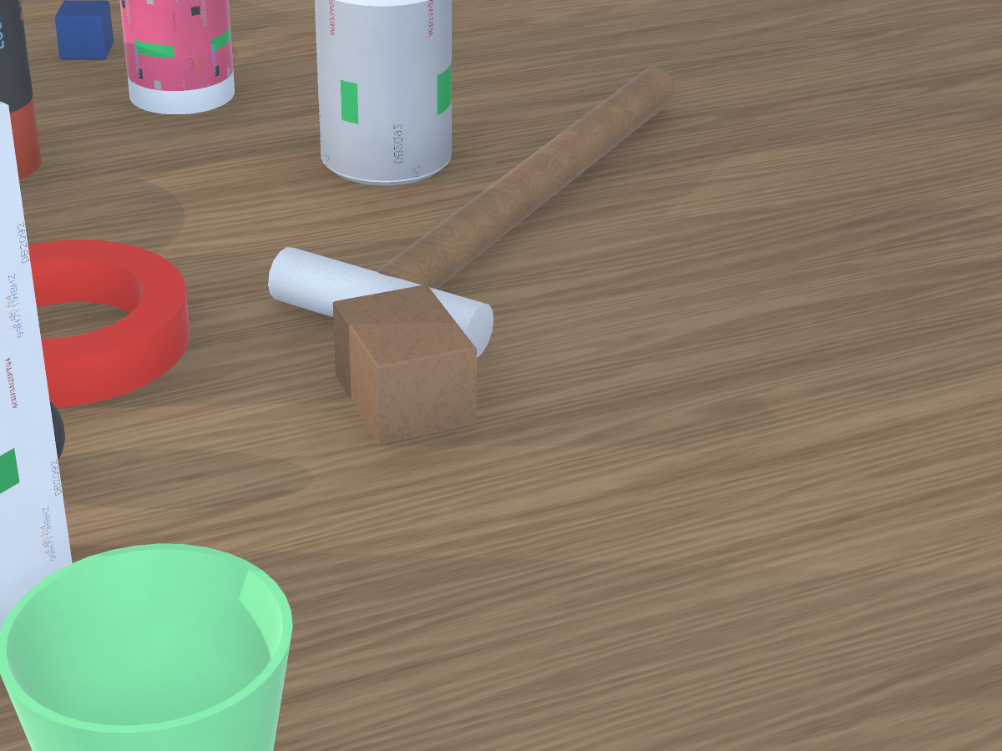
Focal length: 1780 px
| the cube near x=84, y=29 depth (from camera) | 112.6 centimetres |
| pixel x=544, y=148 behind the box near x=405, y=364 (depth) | 22.3 centimetres |
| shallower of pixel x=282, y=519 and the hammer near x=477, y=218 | pixel x=282, y=519 |
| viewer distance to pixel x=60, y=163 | 100.5 centimetres |
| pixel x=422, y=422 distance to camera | 77.0 centimetres |
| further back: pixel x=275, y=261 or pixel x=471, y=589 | pixel x=275, y=261 |
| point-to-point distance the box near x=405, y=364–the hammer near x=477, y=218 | 17.1 centimetres |
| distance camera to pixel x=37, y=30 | 118.0 centimetres |
